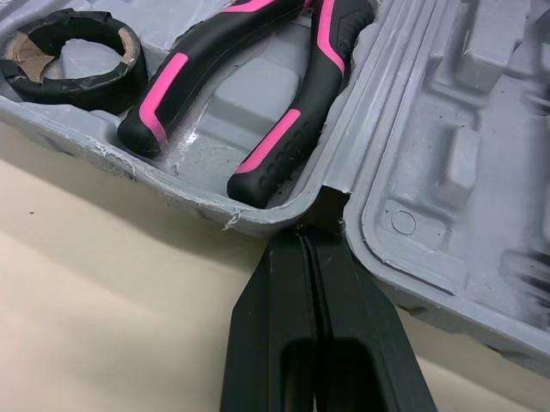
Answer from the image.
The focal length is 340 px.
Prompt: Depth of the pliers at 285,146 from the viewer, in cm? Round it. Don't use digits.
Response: nine centimetres

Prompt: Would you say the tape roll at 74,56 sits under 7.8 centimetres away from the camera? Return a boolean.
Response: false

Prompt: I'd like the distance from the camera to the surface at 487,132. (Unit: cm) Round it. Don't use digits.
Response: eleven centimetres

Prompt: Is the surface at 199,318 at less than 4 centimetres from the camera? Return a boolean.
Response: false

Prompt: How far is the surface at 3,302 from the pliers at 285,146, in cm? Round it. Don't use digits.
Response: nine centimetres

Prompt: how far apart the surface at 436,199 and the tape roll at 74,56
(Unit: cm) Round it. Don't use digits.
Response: thirteen centimetres

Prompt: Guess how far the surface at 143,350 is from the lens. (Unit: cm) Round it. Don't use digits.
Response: nine centimetres

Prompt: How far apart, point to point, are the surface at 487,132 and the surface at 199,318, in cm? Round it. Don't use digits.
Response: eleven centimetres

